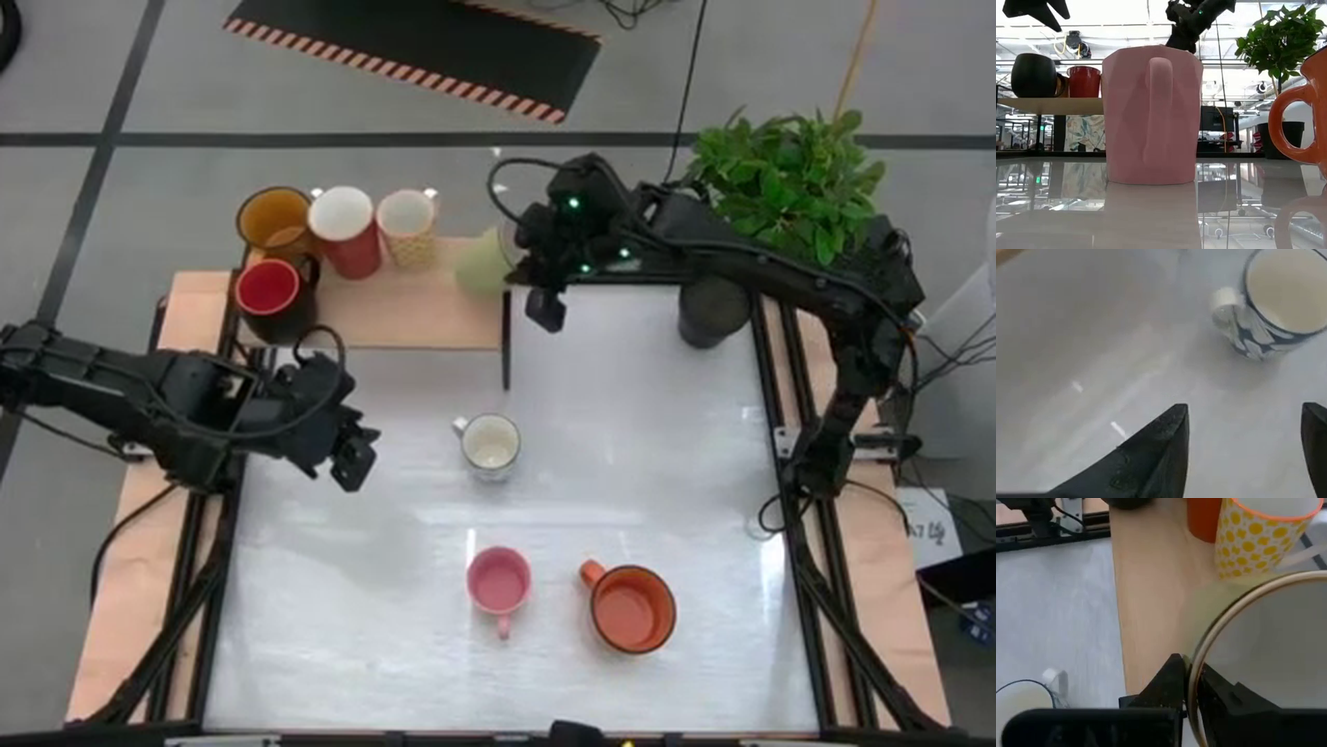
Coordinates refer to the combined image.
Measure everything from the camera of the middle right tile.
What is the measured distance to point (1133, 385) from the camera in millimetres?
350

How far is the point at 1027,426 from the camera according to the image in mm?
336

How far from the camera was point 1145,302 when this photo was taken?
373 mm

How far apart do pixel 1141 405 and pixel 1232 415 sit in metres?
0.089

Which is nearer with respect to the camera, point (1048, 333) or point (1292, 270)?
point (1292, 270)

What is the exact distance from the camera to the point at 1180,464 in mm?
90

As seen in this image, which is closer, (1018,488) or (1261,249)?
(1261,249)

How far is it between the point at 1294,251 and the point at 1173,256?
15.1 centimetres

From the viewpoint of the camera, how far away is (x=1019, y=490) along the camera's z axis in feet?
1.056

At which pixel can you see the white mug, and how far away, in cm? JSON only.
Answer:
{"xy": [1282, 299], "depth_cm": 26.6}

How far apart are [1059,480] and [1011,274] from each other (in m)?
0.206

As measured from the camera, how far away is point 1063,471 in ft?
1.073

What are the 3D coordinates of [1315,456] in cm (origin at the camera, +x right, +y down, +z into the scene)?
(4.1, 2.2, 8.9)

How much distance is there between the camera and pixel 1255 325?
272mm

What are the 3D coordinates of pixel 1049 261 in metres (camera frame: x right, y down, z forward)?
(-0.112, -0.115, 0.379)

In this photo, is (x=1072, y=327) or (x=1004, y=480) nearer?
(x=1004, y=480)

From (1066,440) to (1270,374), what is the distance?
20.7 cm

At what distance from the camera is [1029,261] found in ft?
1.239
